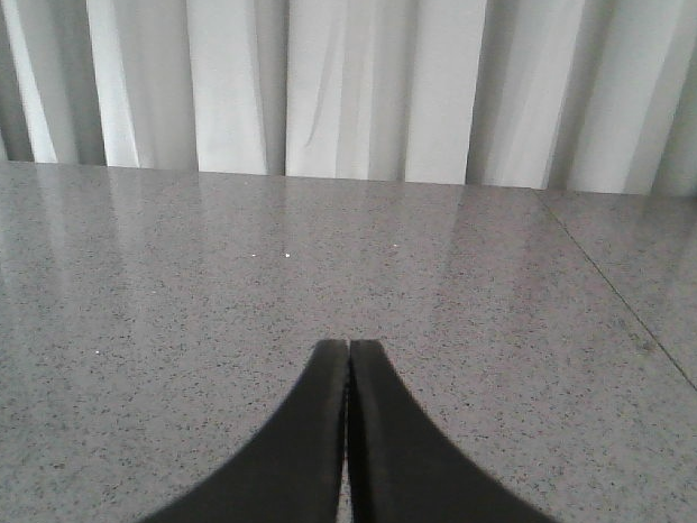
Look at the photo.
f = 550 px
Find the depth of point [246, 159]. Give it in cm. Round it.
It's roughly 82 cm from the lens.
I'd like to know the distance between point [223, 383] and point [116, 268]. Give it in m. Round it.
roughly 0.21 m
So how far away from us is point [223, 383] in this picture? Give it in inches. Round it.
The depth is 17 in.
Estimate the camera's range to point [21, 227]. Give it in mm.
It's 634 mm away.
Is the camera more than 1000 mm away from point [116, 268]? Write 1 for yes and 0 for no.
0
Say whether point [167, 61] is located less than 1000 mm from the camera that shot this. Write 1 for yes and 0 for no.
1
